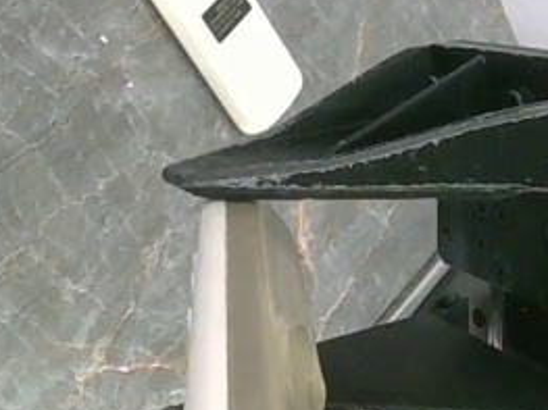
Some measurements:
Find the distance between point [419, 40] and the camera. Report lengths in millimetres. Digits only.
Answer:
642
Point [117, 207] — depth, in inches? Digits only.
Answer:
16.6
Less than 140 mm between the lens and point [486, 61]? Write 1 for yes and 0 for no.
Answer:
0
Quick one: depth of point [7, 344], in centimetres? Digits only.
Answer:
36.8
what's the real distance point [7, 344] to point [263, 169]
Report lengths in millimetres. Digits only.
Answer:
210
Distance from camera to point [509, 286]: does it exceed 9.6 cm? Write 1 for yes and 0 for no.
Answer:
1
